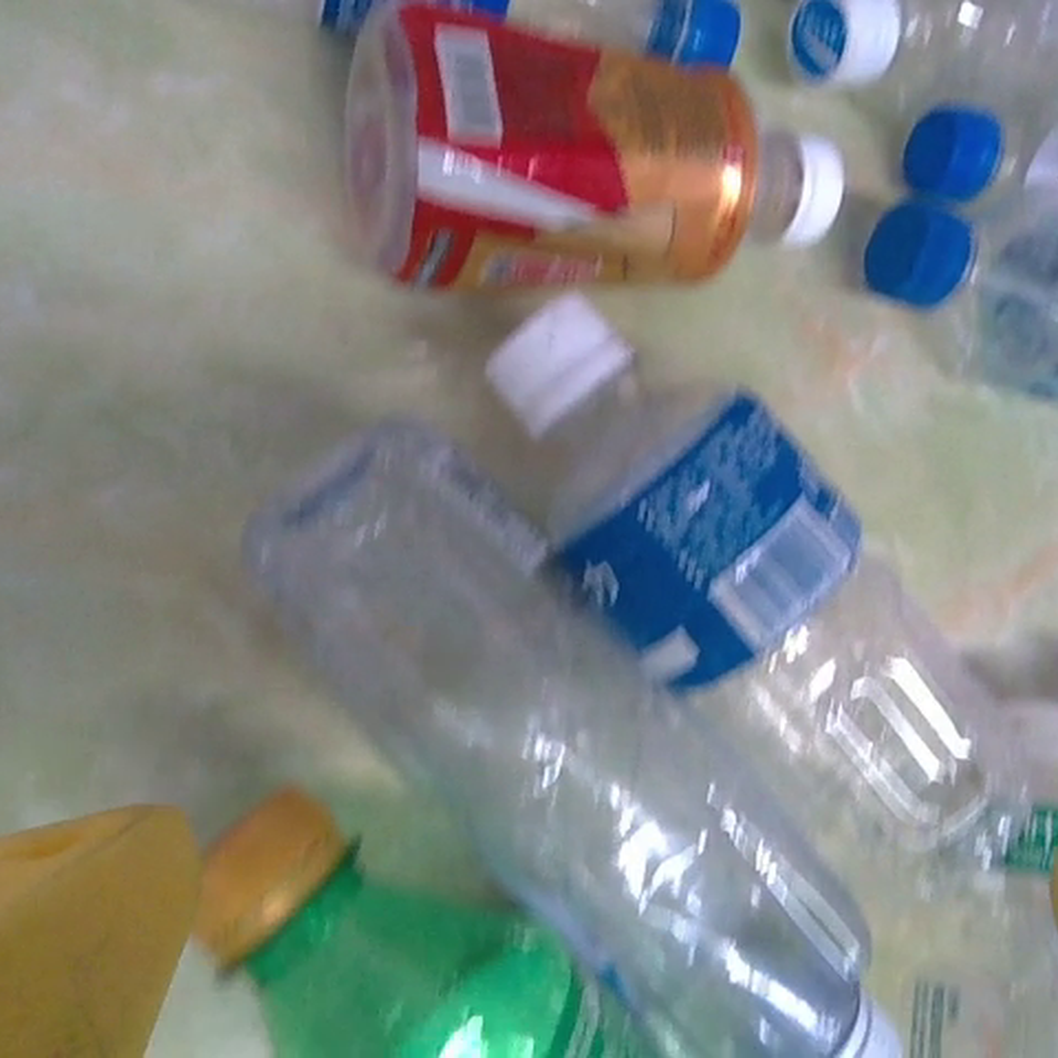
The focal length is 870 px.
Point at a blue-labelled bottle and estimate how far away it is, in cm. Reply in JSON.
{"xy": [724, 541], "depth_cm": 18.2}
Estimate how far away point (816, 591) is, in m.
0.185
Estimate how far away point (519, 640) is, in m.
0.175
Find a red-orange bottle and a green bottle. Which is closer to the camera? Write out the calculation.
Red-orange bottle: pixel (547, 150), depth: about 19.1 cm
Green bottle: pixel (393, 959), depth: about 15.2 cm
Compare the depths: 15.2 < 19.1
Closer to the camera: green bottle
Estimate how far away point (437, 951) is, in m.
0.155
